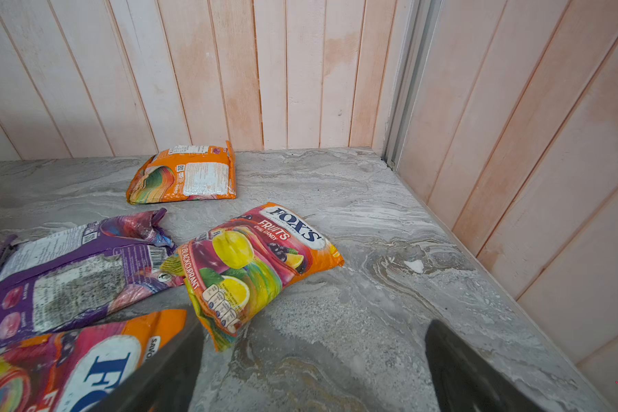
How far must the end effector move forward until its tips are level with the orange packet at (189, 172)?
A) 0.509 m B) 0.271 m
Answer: B
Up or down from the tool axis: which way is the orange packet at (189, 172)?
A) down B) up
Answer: A
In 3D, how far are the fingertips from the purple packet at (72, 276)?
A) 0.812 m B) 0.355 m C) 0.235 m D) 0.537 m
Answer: C
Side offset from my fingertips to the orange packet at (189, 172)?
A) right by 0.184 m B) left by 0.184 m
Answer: B
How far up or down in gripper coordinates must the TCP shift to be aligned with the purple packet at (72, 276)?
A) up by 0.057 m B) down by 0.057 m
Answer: B
